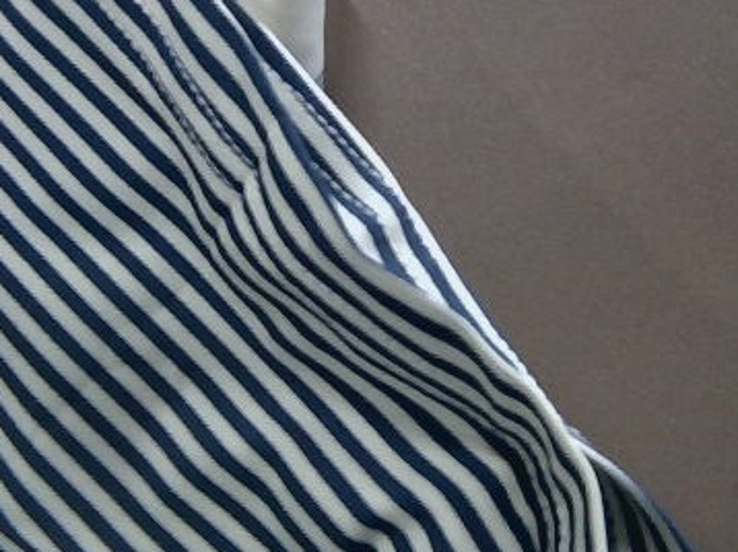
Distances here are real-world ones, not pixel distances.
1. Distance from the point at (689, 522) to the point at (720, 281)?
4 centimeters
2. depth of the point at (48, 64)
18 centimeters
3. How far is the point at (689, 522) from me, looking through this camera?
17 centimeters
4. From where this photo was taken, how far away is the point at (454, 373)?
16 centimeters
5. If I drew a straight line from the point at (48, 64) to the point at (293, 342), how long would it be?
7 centimeters
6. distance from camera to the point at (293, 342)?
17 centimeters
